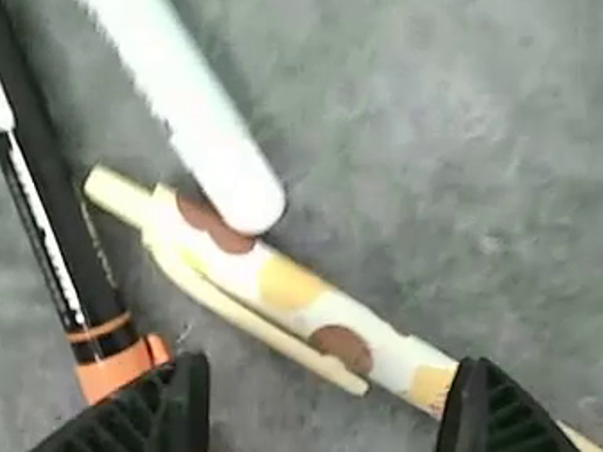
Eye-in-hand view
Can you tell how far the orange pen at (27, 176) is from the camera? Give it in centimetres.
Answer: 13.3 cm
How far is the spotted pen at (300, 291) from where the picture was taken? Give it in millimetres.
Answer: 140 mm
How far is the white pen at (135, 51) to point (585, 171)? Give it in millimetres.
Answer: 85 mm
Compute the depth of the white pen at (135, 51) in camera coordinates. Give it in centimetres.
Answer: 13.6 cm
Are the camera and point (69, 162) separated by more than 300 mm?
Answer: nope
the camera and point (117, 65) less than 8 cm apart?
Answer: nope
